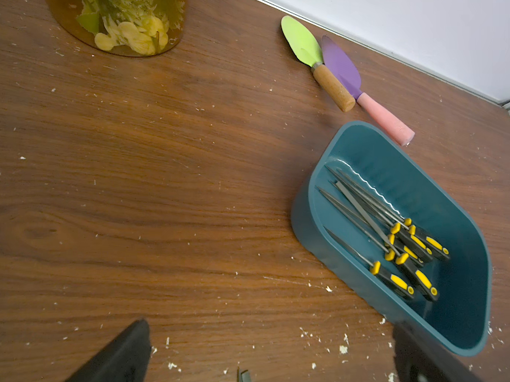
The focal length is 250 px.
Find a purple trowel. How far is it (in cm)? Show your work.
Location: (338, 61)
Opposite edges: (320, 41), (408, 143)
Size in pixels = √((408 - 320)² + (143 - 41)²) = 135 px
Actual size ≈ 21.0 cm
Distance = focal length × actual size / size in pixels = 250 × 21.0 / 135 = 38.9 cm
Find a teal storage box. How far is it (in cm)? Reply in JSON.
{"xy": [360, 152], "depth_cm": 33.0}
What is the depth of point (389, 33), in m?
0.503
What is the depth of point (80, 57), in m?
0.264
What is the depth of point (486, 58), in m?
0.557
